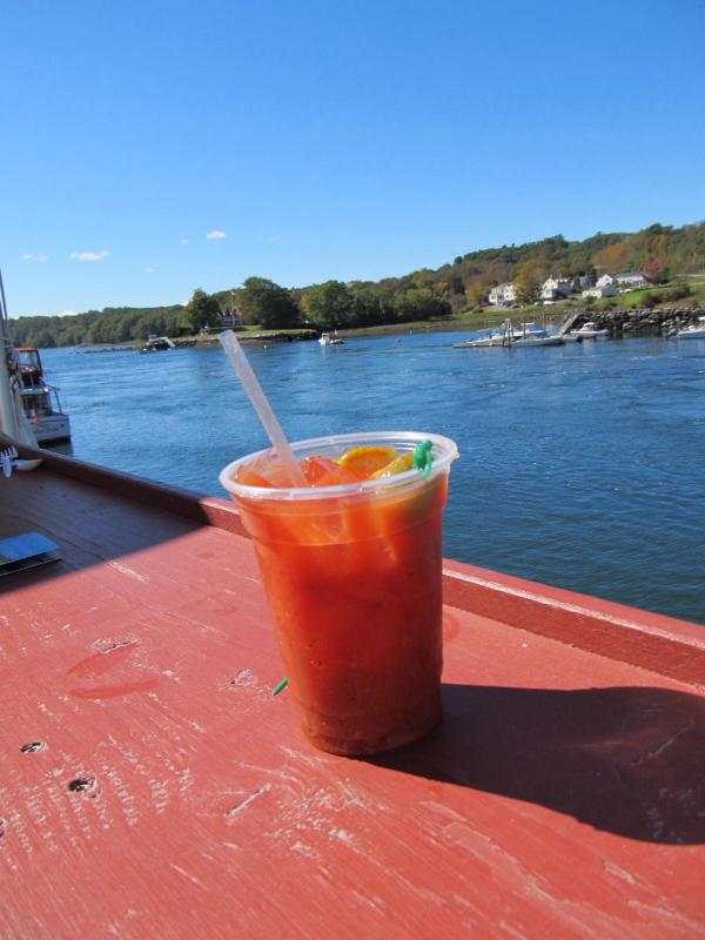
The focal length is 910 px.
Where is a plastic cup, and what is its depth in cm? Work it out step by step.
Location: (354, 591)
Opposite edges: (337, 436), (373, 753)
Apparent size = sqrt((373 - 337)**2 + (753 - 436)**2) = 319 px
True size ~ 13.1 cm
Distance = focal length * true size / apparent size = 910 * 13.1 / 319 = 37.4 cm
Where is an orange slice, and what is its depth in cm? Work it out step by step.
Location: (367, 460)
Opposite edges: (340, 464), (396, 452)
Apparent size = sqrt((396 - 340)**2 + (464 - 452)**2) = 57 px
True size ~ 2.5 cm
Distance = focal length * true size / apparent size = 910 * 2.5 / 57 = 39.9 cm
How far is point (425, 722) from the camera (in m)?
0.394
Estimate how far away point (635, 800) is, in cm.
34.5
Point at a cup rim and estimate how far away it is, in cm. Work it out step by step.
Location: (340, 490)
Opposite edges: (220, 483), (457, 450)
Apparent size = sqrt((457 - 220)**2 + (483 - 450)**2) = 239 px
True size ~ 9.7 cm
Distance = focal length * true size / apparent size = 910 * 9.7 / 239 = 36.9 cm
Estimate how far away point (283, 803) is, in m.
0.364
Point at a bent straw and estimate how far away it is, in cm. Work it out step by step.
Location: (261, 405)
Opposite edges: (223, 331), (302, 485)
Apparent size = sqrt((302 - 223)**2 + (485 - 331)**2) = 173 px
True size ~ 6.9 cm
Distance = focal length * true size / apparent size = 910 * 6.9 / 173 = 36.3 cm
